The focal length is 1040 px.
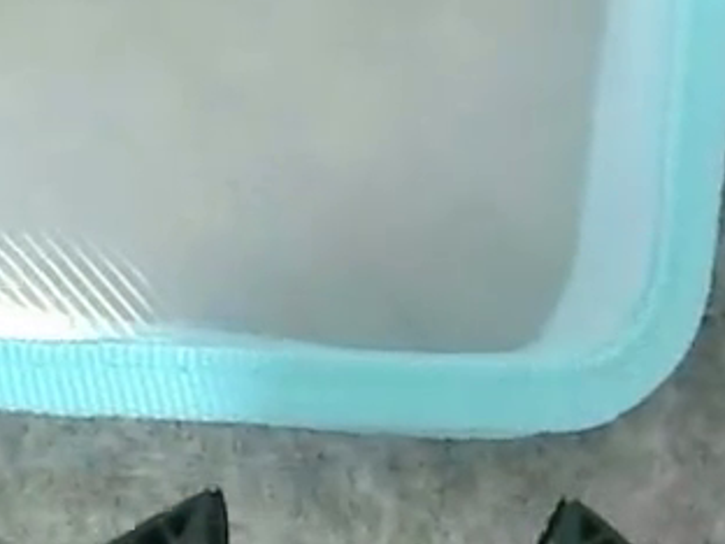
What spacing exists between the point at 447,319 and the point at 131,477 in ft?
0.180

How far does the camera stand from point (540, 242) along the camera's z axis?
164 millimetres

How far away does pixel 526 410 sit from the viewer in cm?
14.5

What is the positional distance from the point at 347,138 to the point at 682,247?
5.2 cm

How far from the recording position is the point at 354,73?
16.5cm

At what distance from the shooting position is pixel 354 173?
16.4 centimetres

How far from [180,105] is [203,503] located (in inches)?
2.70

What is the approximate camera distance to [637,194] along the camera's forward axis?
0.162 metres

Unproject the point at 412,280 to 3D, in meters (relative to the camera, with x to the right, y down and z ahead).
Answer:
(0.008, 0.001, 0.163)

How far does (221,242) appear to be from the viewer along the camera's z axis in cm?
16.2

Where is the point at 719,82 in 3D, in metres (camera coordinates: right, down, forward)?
(0.051, -0.027, 0.157)

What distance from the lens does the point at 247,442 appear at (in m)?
0.160

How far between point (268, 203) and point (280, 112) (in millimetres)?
14

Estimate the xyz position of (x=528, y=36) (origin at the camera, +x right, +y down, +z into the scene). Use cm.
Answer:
(2.5, -3.6, 16.7)

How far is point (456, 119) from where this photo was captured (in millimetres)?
165

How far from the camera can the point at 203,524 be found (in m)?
0.118
